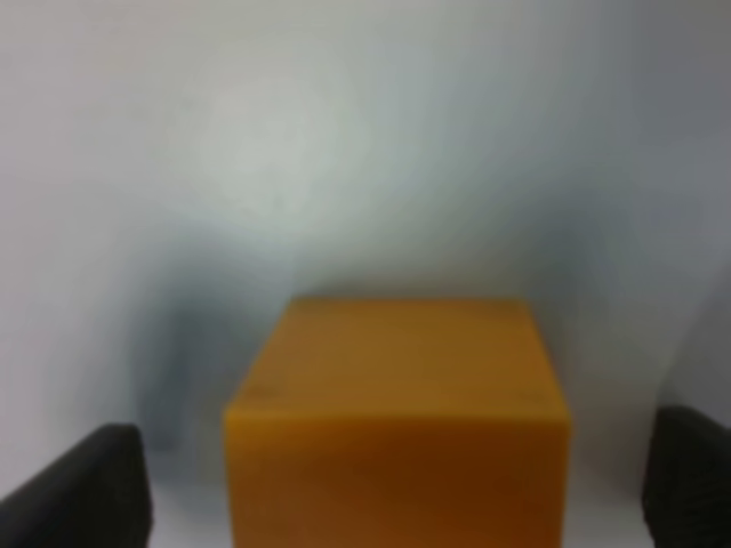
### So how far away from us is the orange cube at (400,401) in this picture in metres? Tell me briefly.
0.09 m, roughly.

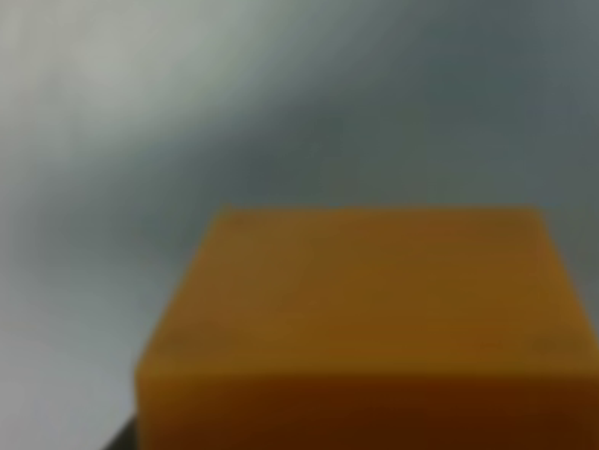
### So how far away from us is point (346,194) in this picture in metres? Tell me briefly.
0.16 m, roughly.

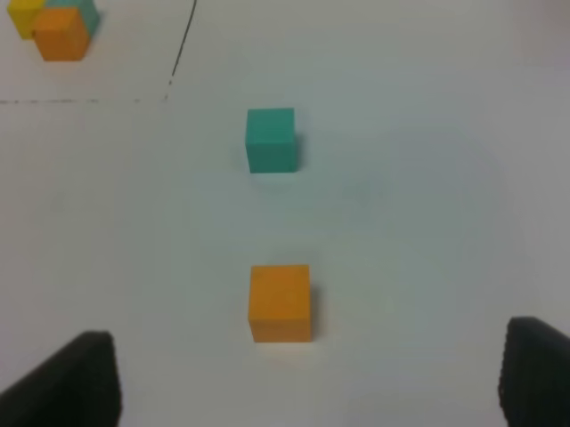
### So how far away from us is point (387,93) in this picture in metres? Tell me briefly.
0.53 m, roughly.

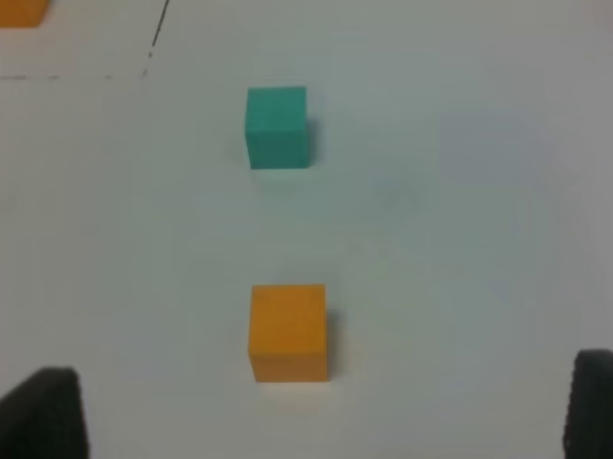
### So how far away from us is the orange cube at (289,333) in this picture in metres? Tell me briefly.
0.35 m, roughly.

